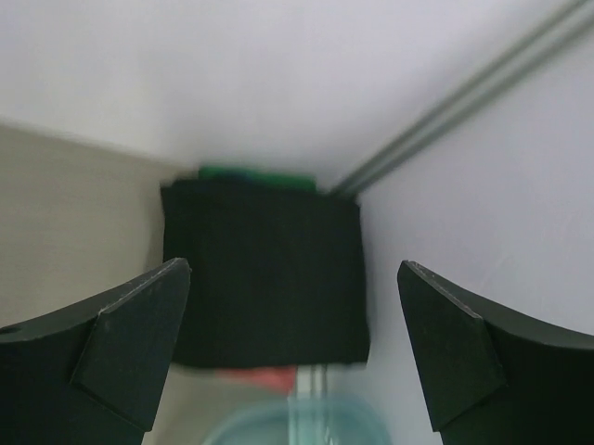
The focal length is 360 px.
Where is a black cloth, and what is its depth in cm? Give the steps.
Position in the image: (273, 254)
Edge pixels: (261, 184), (270, 365)
Size in the image = √((270 - 261)² + (365 - 184)²) = 181 px
Physical size ≈ 22.0 cm
Distance = focal length × physical size / size in the image = 360 × 22.0 / 181 = 43.8 cm
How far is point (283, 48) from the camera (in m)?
0.351
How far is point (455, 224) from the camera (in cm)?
42.1
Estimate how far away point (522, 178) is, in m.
0.357
